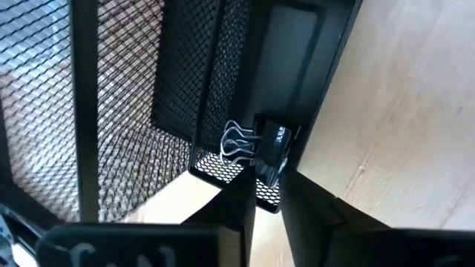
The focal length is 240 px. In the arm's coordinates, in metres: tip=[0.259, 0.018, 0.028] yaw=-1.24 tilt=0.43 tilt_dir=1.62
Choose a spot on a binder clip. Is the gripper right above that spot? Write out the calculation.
Binder clip: pixel (256, 149)
Spot straight below the gripper: (275, 163)
Offset right in the picture ≈ -0.011 m
Offset up in the picture ≈ 0.007 m
Picture right, in the arm's axes = (cos(yaw), sin(yaw)) = (cos(-1.24), sin(-1.24)) = (0.325, -0.946)
Picture up, in the arm's axes = (-sin(yaw), cos(yaw)) = (0.946, 0.325)
Move = offset right · picture right + offset up · picture up = -0.011 · (0.325, -0.946) + 0.007 · (0.946, 0.325) = (0.003, 0.013) m
New position = tip + move = (0.259, 0.018) + (0.003, 0.013) = (0.262, 0.031) m
Distance to move = √(0.003² + 0.013²) = 0.013 m
Lined up (within 0.02 m)? 0.013 < 0.02, so yes
